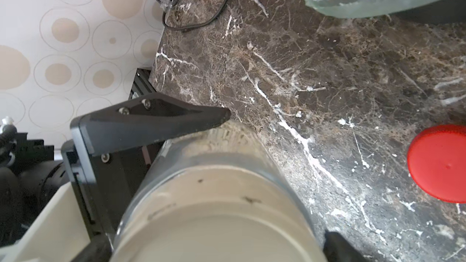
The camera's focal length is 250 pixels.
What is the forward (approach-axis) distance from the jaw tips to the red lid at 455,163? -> ~12.6 cm
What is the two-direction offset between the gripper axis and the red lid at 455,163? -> 22.4 cm right, 6.2 cm down
